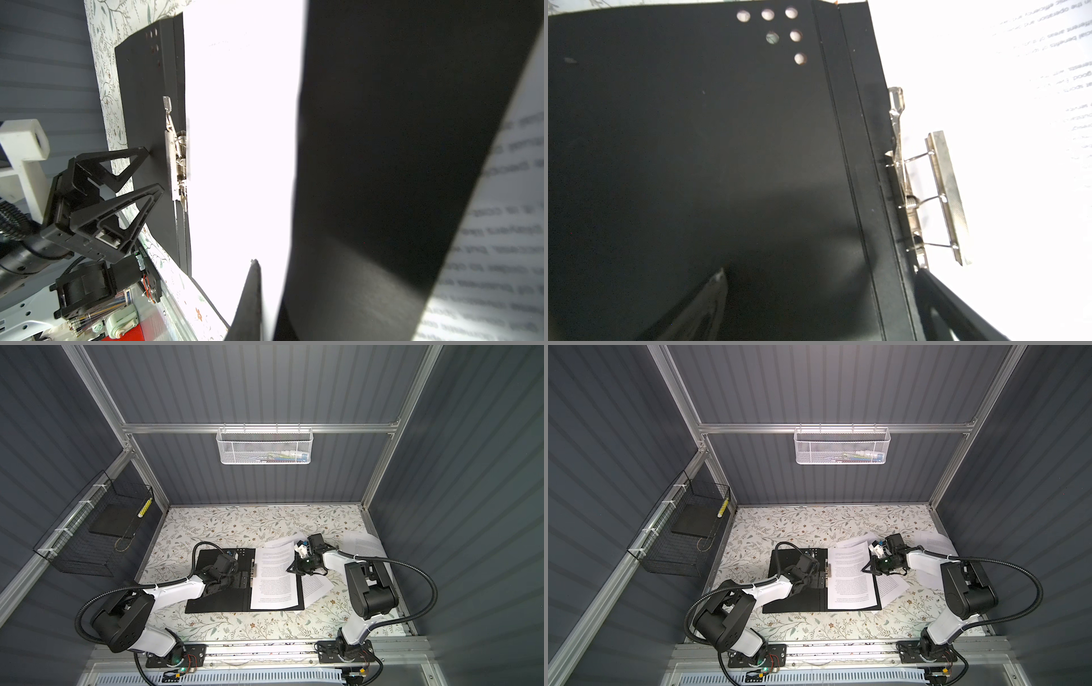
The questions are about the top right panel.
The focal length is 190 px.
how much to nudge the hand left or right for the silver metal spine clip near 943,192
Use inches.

3 in right

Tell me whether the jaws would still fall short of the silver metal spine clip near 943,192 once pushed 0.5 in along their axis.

yes

